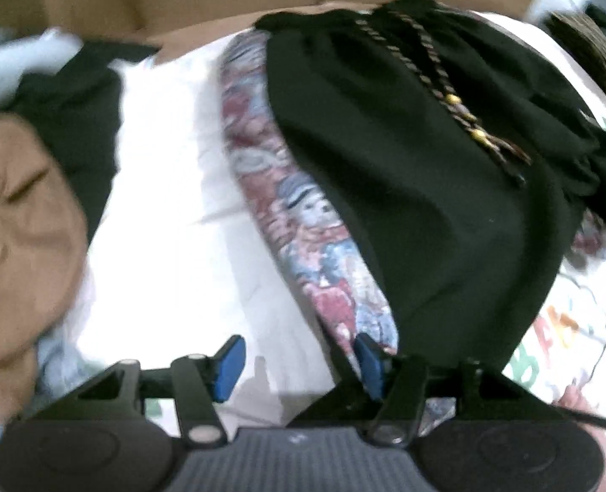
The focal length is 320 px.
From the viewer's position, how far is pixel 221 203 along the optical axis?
9.36 inches

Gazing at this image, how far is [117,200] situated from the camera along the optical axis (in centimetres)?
23.8

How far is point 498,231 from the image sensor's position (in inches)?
9.01

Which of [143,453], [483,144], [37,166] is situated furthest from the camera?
[483,144]

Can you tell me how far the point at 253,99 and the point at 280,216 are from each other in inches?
4.72

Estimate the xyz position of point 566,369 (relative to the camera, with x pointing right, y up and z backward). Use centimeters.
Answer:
(24.6, -10.9, -20.5)

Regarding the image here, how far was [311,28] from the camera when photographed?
12.64 inches

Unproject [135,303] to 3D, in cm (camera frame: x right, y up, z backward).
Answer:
(-12.1, -4.0, -20.7)

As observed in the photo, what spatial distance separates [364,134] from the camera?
0.811 feet

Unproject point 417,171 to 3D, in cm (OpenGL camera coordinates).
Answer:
(8.8, 5.9, -23.5)

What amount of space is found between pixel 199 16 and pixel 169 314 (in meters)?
0.46

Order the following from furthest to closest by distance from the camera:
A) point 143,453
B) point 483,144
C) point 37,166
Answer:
1. point 483,144
2. point 37,166
3. point 143,453

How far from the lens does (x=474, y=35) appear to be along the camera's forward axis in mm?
323

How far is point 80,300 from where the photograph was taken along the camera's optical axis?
0.20 metres

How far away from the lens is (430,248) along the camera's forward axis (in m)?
0.22

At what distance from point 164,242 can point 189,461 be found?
0.20 m

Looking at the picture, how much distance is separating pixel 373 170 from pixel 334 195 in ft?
0.12

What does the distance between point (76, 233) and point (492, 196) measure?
338 millimetres

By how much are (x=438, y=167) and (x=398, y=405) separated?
219 millimetres

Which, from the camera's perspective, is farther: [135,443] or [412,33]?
[412,33]

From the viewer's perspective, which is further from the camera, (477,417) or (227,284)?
(227,284)

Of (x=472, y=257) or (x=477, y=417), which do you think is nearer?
(x=477, y=417)

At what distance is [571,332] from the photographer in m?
0.21
